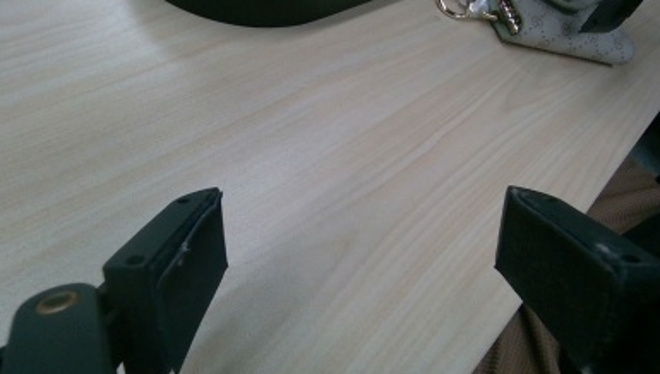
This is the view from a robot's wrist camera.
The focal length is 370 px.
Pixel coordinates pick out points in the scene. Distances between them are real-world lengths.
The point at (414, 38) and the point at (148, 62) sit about 6.3 inches from each other.
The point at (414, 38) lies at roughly 9.5 inches from the camera.
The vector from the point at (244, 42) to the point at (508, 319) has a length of 7.4 inches.
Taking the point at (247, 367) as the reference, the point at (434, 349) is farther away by 0.8 inches.
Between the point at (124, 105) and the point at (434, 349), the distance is 6.5 inches.
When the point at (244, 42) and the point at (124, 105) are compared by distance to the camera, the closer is the point at (124, 105).
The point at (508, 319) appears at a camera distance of 6.4 inches.
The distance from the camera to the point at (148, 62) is 6.9 inches.
